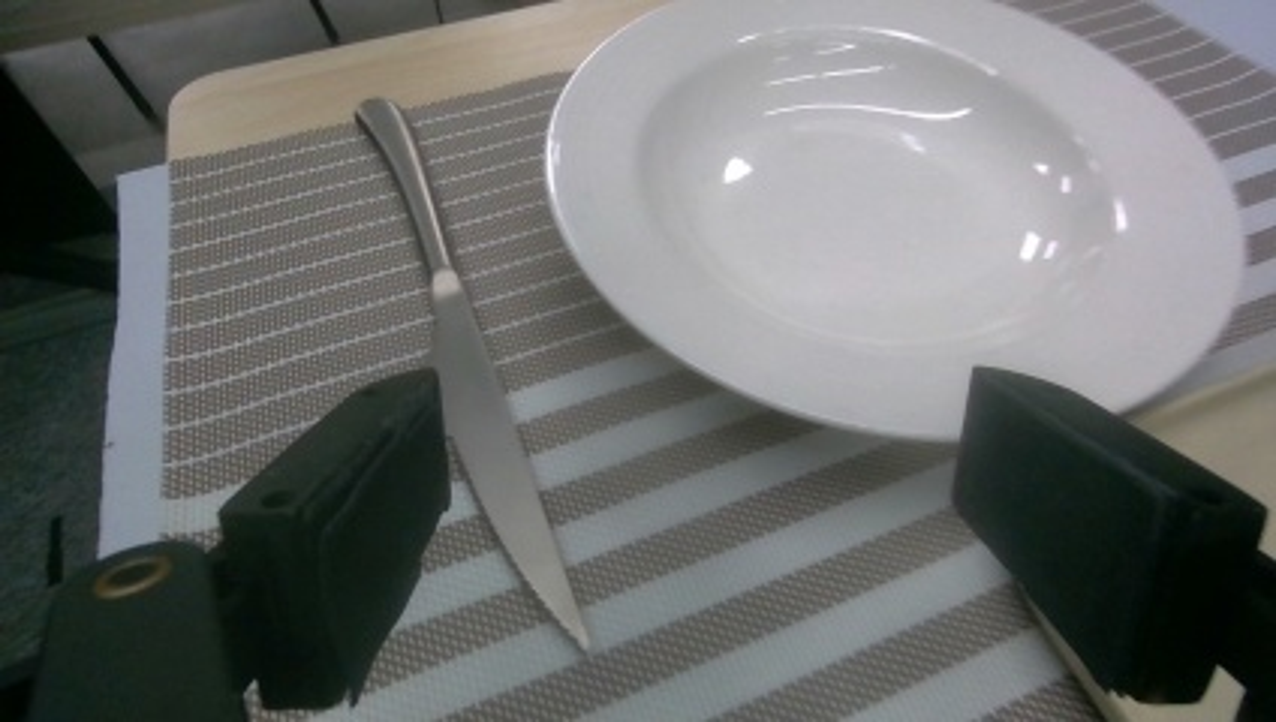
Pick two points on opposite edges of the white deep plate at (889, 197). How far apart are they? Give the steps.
True size: about 19.9 cm
Opposite edges: (555, 219), (1238, 219)
Size in the image = 1238 - 555 = 683 px
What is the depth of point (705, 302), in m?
0.18
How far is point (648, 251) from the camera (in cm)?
19.3
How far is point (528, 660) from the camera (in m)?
0.15
